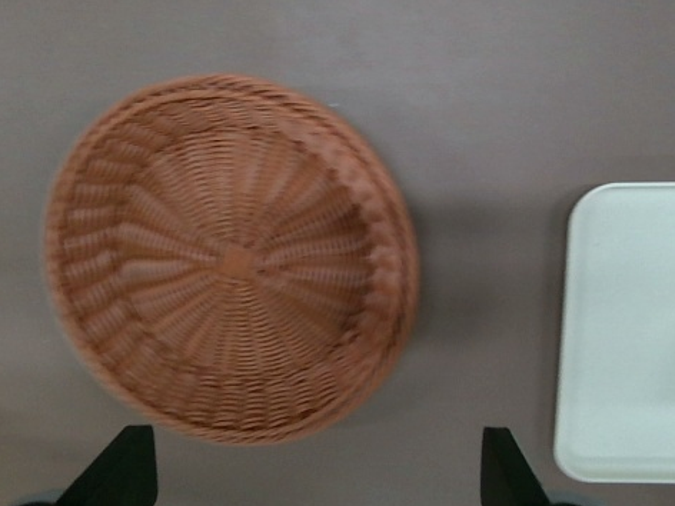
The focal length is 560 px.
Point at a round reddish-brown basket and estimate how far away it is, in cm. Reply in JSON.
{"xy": [232, 252], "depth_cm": 46.4}
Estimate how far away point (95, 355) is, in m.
0.454
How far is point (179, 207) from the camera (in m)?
0.459
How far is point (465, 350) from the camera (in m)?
0.483
